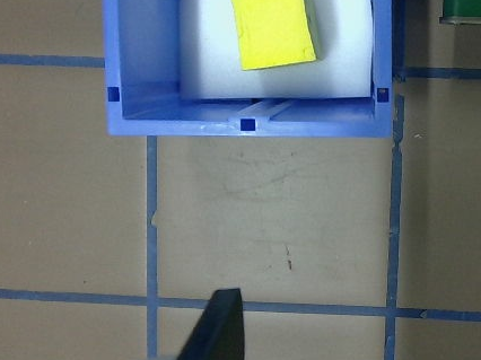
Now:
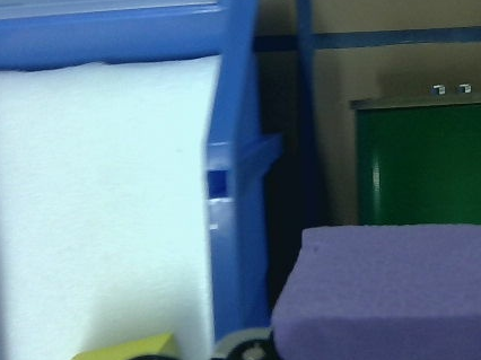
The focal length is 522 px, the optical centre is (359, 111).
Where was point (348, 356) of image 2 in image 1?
out of view
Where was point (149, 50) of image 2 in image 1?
out of view
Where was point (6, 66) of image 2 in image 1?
out of view
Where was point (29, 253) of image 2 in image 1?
out of view
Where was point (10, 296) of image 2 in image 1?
out of view
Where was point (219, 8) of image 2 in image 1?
out of view
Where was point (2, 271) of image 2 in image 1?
out of view
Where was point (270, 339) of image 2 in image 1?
on the gripper
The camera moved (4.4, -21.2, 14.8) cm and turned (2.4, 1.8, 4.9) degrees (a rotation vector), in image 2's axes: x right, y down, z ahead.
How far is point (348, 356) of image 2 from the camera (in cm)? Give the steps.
In image 1: out of view, so can't triangulate
Depth by eye ≈ 10.4 cm
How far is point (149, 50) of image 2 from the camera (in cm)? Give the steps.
In image 1: out of view, so can't triangulate
Depth by eye ≈ 30.4 cm
